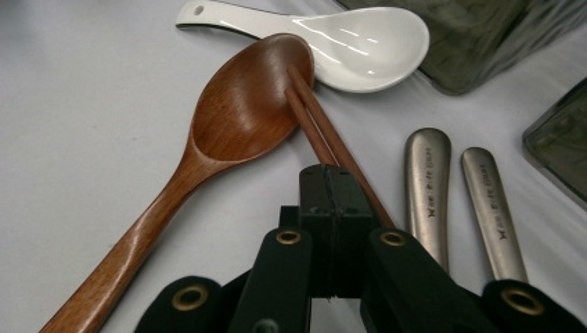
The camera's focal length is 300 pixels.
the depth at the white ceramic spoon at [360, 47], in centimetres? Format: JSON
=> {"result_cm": 13.1}
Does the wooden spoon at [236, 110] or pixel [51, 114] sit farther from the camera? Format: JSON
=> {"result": "pixel [51, 114]"}
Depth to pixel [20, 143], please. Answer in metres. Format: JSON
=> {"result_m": 0.139}
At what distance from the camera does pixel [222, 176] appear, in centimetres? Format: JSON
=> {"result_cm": 12.4}
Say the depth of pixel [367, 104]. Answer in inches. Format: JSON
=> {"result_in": 5.3}
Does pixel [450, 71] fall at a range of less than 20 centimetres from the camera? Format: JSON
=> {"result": true}
